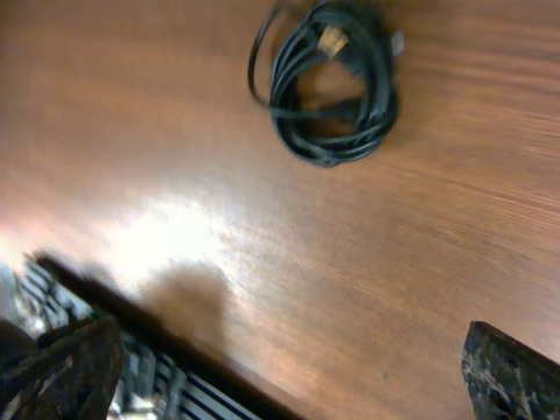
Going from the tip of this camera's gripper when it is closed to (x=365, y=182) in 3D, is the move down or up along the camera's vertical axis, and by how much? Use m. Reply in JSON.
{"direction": "up", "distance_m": 0.056}

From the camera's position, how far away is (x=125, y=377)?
453 millimetres

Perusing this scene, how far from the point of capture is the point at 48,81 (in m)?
0.526

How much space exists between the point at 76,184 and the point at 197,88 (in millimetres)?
250

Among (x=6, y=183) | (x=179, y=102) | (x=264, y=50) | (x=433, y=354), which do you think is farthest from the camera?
(x=6, y=183)

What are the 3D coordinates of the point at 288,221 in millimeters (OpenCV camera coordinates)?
(8, 10, 338)

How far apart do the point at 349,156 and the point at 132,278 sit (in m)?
0.325

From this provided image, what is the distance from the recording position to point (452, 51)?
25.1 cm

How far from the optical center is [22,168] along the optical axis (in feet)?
1.939

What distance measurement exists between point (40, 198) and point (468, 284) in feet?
1.914

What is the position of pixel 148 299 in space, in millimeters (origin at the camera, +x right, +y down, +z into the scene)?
(-156, 107, 459)

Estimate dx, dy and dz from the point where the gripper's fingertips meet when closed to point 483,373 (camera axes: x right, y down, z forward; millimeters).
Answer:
(42, 2, -12)

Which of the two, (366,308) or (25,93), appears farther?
(25,93)

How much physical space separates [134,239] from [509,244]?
392 mm

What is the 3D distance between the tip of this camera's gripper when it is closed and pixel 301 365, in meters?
0.276

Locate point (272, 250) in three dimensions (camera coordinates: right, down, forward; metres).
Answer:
(-0.007, 0.037, 0.351)

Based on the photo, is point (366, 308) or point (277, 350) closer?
point (366, 308)

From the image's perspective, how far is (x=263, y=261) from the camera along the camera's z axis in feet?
1.178

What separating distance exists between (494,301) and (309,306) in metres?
0.148

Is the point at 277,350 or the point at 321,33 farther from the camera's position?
the point at 277,350

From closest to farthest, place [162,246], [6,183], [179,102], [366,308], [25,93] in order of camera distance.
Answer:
[366,308]
[179,102]
[162,246]
[25,93]
[6,183]

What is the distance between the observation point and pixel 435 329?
278 millimetres

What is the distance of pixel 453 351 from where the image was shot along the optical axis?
0.895ft

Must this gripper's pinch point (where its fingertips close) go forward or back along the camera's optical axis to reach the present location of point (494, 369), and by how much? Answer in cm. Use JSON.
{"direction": "back", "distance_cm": 1.7}

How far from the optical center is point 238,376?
39.3cm

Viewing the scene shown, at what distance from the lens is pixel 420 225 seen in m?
0.275

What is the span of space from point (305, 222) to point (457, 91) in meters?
0.155
